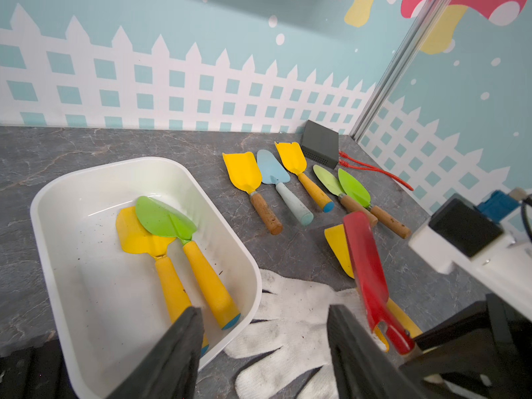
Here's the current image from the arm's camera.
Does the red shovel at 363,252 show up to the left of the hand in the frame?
No

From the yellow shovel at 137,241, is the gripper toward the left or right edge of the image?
Right

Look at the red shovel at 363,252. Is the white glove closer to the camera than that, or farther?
Farther

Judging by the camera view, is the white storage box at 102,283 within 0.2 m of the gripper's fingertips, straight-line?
No

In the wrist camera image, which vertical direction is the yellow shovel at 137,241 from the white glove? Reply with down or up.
Up

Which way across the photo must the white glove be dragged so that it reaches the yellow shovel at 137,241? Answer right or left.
Left

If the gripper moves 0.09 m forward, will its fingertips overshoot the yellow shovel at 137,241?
No

